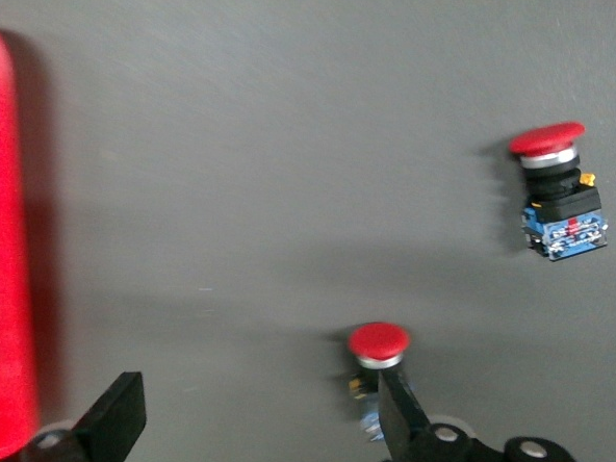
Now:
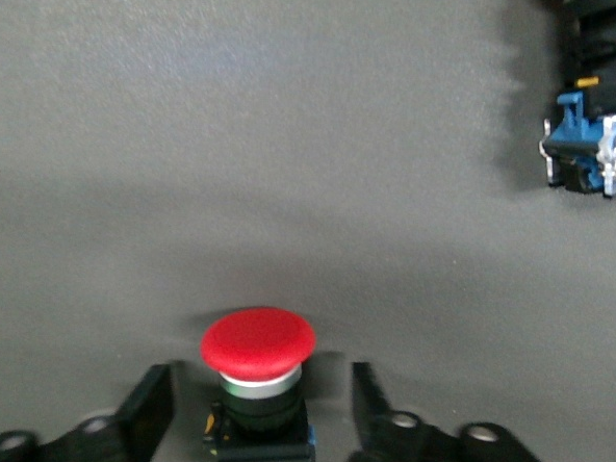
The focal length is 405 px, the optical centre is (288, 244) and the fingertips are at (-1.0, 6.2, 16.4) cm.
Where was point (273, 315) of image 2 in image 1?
[384, 327]
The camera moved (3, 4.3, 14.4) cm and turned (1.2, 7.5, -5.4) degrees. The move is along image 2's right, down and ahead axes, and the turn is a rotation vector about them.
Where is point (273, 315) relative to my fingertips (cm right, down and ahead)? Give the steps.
Match in image 1: (384, 327)
Lens distortion: small
Corrected for the turn = (384, 327) rotated by (-1.2, -7.5, 5.4) degrees = (321, 340)
Shift in x = 321 - 273 = 48 px
Pixels from centre = 321 - 288 = 33 px
Depth = (focal length × move right - pixels from centre × move ahead) / shift = (405 × 3 - 33 × 14.4) / 48 = (1215 - 475.2) / 48 = 739.8 / 48 = 15.4 cm
Right of the camera = (x - centre x) × depth / focal length = (273 - 288) × 15.4 / 405 = -0.6 cm
Down from the camera = (y - centre y) × depth / focal length = (315 - 244) × 15.4 / 405 = 2.7 cm
From the fingertips = (right, down, depth) - fingertips = (-0.6, 2.7, 15.4) - (-1.0, 6.2, 16.4) = (0.4, -3.5, -1.0) cm
Between the fingers? no
